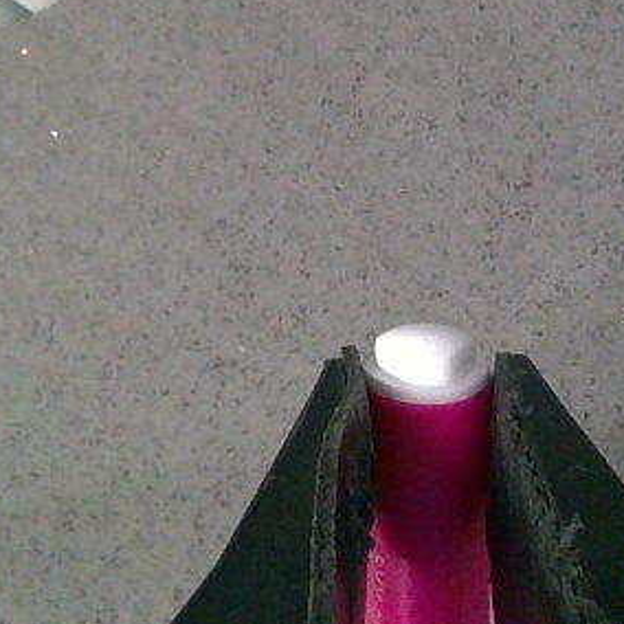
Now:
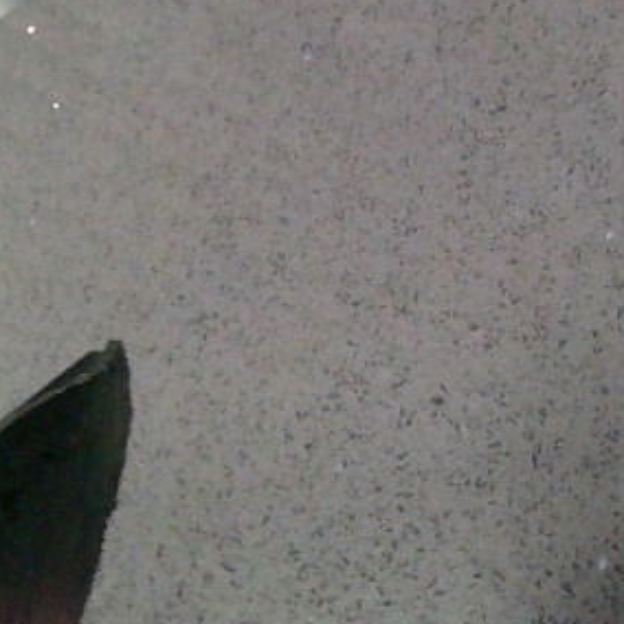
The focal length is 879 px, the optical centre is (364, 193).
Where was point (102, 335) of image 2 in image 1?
[110, 373]
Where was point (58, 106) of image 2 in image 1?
[57, 134]
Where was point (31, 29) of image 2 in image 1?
[25, 51]
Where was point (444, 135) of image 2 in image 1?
[469, 204]
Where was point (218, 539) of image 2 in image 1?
hidden
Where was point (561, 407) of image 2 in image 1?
hidden
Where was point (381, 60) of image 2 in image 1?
[404, 123]
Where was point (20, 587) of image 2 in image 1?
on the gripper
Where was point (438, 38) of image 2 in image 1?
[462, 108]
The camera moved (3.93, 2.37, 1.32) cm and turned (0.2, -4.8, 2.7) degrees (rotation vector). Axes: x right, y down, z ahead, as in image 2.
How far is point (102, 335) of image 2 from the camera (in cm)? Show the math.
In image 1: (110, 373)
Lens distortion: small
Corrected for the turn = (110, 373) rotated by (-0.2, 4.8, -2.7) degrees = (196, 382)
Parallax in x = 196 - 102 = 94 px
Pixels from centre = 196 - 364 = -168 px
Depth = (focal length * move right - pixels from centre * move ahead) / parallax = (879 * 3.93 - (-168) * 1.32) / 94 = (3454.47 - (-221.76)) / 94 = 3676.23 / 94 = 39.1 cm
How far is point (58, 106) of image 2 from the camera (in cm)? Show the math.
In image 1: (57, 134)
Lens distortion: small
Corrected for the turn = (57, 134) rotated by (-0.2, 4.8, -2.7) degrees = (135, 151)
Parallax in x = 135 - 58 = 77 px
Pixels from centre = 135 - 364 = -229 px
Depth = (focal length * move right - pixels from centre * move ahead) / parallax = (879 * 3.93 - (-229) * 1.32) / 77 = (3454.47 - (-302.28)) / 77 = 3756.75 / 77 = 48.8 cm
